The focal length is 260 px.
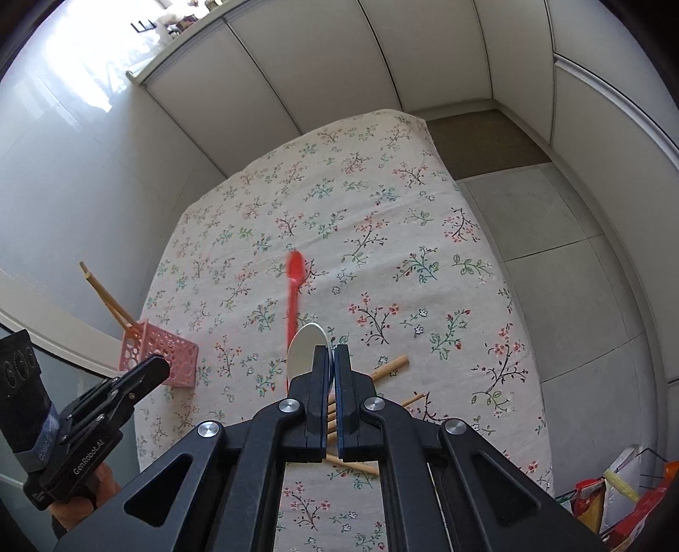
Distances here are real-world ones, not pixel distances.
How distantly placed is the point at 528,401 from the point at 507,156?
84.0 cm

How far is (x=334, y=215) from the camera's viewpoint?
1.192 ft

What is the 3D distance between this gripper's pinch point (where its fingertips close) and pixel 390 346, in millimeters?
134

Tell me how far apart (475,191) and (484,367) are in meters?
0.645

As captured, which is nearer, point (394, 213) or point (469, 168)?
point (394, 213)

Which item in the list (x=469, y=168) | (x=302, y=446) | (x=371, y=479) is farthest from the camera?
(x=469, y=168)

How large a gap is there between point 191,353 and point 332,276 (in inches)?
9.41

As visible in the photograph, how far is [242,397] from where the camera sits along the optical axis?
28.8cm

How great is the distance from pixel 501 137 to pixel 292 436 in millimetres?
1078

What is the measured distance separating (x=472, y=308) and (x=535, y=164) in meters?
0.779

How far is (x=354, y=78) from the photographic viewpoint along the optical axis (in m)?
0.693

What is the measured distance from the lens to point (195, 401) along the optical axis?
313 millimetres

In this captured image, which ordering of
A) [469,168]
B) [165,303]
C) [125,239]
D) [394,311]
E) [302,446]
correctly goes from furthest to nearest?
[469,168] > [125,239] > [165,303] > [394,311] > [302,446]

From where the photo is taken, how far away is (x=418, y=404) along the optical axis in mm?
212

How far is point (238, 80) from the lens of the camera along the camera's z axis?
65.7 centimetres

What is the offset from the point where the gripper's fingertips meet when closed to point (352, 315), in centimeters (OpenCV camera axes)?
(2.1, -0.6, 15.2)

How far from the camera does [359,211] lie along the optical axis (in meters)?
0.347

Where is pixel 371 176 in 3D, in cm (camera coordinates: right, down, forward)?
(6.0, -16.8, 37.1)

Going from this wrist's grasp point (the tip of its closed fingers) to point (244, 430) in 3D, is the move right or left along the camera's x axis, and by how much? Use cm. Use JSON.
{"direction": "left", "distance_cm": 2.9}

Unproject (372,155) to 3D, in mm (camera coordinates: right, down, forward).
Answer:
(67, -218, 391)

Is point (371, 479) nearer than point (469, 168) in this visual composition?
Yes

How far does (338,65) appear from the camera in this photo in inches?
25.48

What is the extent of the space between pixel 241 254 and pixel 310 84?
72.2 cm

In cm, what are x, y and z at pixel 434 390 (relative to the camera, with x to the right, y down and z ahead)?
(9.4, 9.5, 21.2)

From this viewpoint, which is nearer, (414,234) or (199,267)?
(414,234)

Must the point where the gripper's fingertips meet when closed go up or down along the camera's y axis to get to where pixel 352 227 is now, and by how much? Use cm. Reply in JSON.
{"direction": "up", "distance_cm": 11.5}

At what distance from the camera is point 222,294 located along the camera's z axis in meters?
0.389
